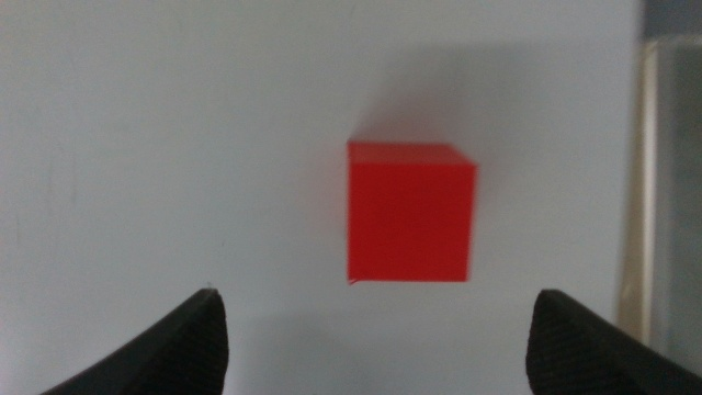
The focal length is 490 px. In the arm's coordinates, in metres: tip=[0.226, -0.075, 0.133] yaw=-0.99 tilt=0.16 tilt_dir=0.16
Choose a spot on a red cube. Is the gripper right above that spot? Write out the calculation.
Red cube: at (409, 212)
Spot straight below the gripper: (354, 246)
Gap right in the image ≈ 0.021 m
Gap up in the image ≈ 0.014 m
Image right, in the arm's axes = (cos(yaw), sin(yaw)) = (cos(-0.99), sin(-0.99)) = (0.549, -0.836)
Image up, in the arm's axes = (-sin(yaw), cos(yaw)) = (0.836, 0.549)
Move = gap right × image right + gap up × image up = 0.021 × (0.549, -0.836) + 0.014 × (0.836, 0.549) = (0.023, -0.010) m
Target = tip + move = (0.226, -0.075) + (0.023, -0.010) = (0.249, -0.085) m
Distance to move = √(0.023² + (-0.010)²) = 0.025 m
Lined up (within 0.02 m)? 0.025 ≥ 0.02, so no
